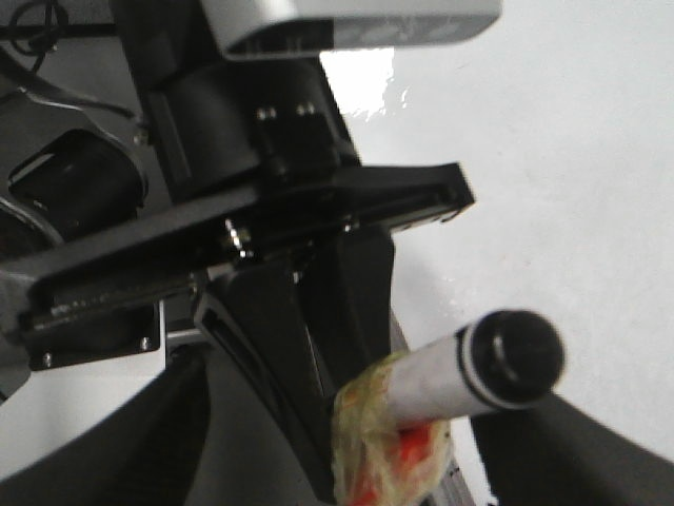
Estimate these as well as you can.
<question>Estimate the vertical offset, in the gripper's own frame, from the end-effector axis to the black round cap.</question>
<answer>Up 3 centimetres</answer>
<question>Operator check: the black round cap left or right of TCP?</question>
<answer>Right</answer>
